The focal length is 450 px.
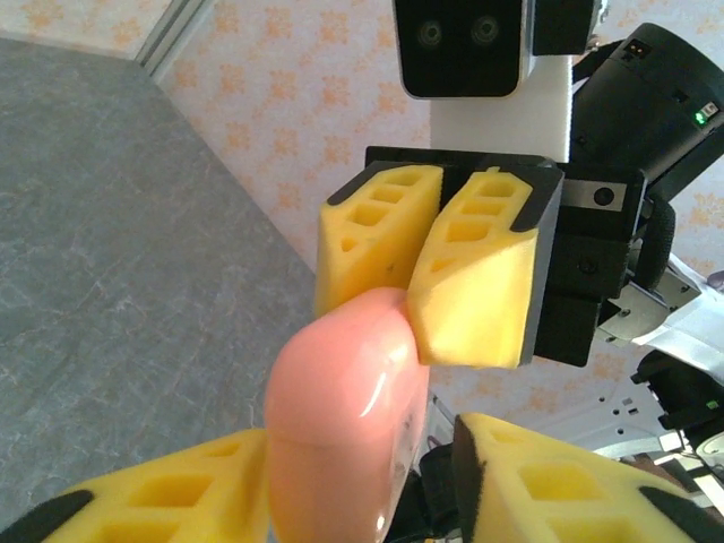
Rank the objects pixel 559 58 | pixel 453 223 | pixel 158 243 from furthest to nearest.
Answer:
pixel 158 243
pixel 559 58
pixel 453 223

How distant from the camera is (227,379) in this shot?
19.60 inches

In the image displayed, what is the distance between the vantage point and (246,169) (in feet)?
2.655

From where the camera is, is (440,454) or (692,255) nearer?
(440,454)

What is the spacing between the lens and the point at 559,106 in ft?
0.490

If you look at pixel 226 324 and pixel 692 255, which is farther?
pixel 692 255

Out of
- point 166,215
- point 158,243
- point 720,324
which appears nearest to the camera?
point 720,324

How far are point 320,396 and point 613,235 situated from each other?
12.5 cm

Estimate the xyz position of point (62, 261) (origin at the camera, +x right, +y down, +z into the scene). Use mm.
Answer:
(-286, -10, 430)

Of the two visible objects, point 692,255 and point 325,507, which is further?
point 692,255

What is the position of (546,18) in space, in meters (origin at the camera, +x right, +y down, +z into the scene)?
(0.058, -0.077, 0.133)

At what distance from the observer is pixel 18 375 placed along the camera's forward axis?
13.57 inches

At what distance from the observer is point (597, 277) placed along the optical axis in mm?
146

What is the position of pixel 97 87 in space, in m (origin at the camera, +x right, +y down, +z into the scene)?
(-0.369, -0.264, 0.629)

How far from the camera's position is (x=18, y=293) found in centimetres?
38.1

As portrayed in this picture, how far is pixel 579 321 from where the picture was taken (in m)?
0.150

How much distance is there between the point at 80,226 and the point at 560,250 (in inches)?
19.07

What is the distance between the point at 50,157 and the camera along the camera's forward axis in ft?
1.615

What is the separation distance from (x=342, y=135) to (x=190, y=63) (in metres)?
0.303

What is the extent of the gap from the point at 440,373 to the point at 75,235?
627mm

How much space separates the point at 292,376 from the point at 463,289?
0.141ft

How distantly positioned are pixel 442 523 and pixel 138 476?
0.483m

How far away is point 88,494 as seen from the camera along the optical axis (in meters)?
0.062
